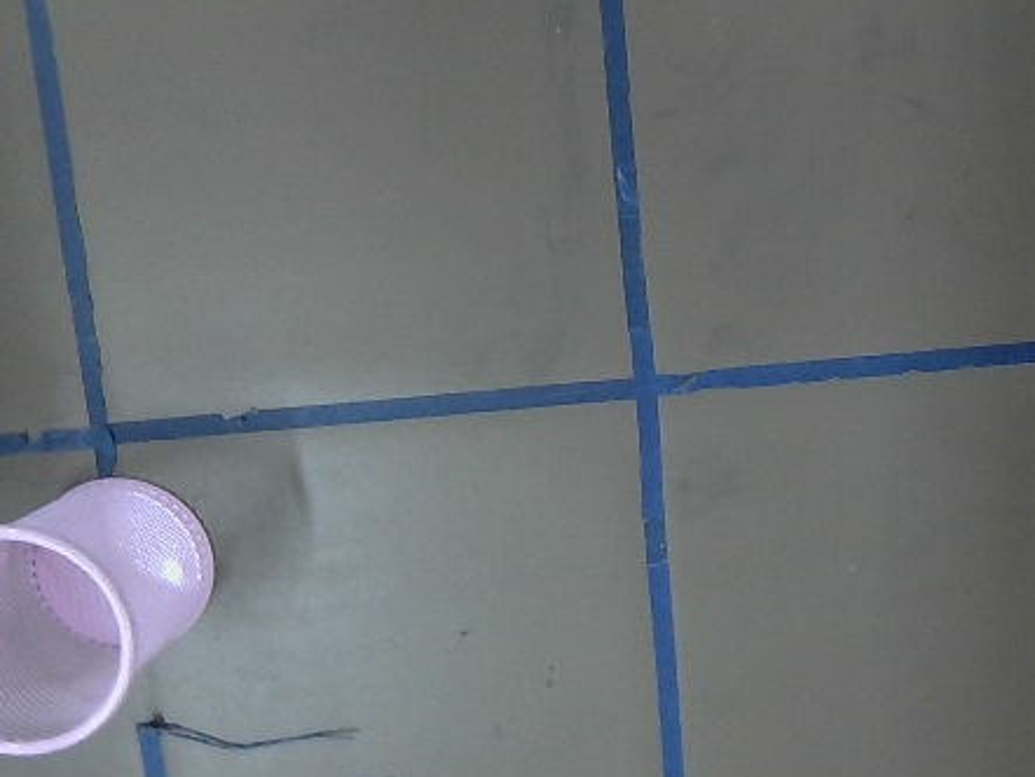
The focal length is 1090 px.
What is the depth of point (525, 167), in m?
0.479
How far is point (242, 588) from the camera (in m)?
0.507
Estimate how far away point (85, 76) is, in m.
0.467
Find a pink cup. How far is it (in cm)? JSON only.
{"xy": [31, 619], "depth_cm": 48.8}
